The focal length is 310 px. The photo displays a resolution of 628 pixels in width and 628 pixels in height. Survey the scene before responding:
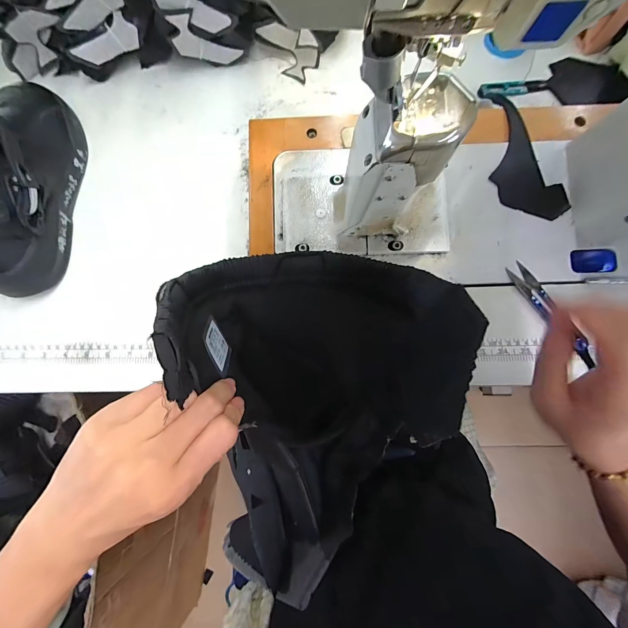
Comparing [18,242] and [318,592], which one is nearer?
[318,592]

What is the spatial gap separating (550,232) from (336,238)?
275mm

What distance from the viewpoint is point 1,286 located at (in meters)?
0.351

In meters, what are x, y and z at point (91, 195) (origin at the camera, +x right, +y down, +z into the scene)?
(-0.309, -0.165, 0.425)

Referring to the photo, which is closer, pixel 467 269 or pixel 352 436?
pixel 352 436

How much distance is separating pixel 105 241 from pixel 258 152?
0.784 ft

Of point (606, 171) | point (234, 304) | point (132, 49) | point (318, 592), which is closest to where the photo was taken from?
point (318, 592)

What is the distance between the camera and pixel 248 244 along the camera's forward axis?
0.395 metres

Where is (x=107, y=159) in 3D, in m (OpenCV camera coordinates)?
(-0.297, -0.223, 0.440)

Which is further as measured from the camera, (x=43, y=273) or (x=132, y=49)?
(x=132, y=49)

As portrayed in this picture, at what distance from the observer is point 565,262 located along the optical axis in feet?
1.272

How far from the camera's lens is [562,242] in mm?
384

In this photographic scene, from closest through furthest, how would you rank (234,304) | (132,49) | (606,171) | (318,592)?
(318,592), (234,304), (606,171), (132,49)

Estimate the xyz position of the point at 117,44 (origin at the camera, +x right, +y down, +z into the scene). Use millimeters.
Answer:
(-277, -379, 430)

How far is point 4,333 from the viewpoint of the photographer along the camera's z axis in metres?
0.386

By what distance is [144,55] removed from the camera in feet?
1.490

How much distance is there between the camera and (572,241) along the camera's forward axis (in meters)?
0.380

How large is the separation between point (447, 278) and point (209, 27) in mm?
444

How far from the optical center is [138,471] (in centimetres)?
15.1

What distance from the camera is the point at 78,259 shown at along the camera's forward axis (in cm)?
40.8

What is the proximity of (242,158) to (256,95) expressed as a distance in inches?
4.26

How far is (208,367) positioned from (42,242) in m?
0.319
